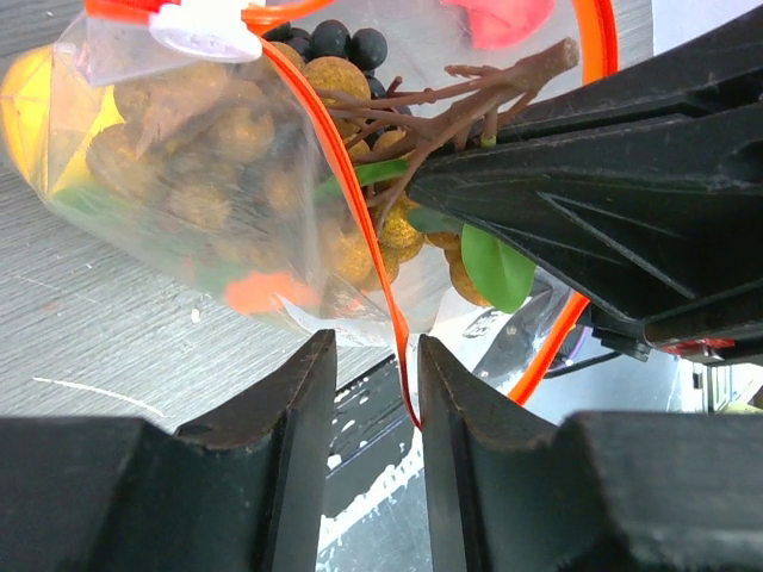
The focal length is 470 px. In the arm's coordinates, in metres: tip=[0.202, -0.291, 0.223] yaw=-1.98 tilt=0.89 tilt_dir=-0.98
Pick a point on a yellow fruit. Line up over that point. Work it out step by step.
Yellow fruit: at (461, 283)
Going straight down, the gripper lands at: (208, 267)
Offset right in the picture: about 0.032 m
Offset up in the picture: about 0.017 m, after correcting for the viewing angle (in raw pixels, the point is below the landing spot)
Picture right, in the arm's axes = (cos(yaw), sin(yaw)) = (cos(-1.98), sin(-1.98)) = (-0.398, -0.917)
Picture up, in the arm's axes = (-sin(yaw), cos(yaw)) = (0.917, -0.398)
Move = offset right * picture right + offset up * picture up = 0.032 * (-0.398, -0.917) + 0.017 * (0.917, -0.398) = (0.003, -0.036) m
New position = tip + move = (0.202, -0.291) + (0.003, -0.036) = (0.205, -0.327) m
Length of the move = sqrt(0.003^2 + (-0.036)^2) = 0.036 m
Lined up already (within 0.02 m)? 0.036 >= 0.02, so no
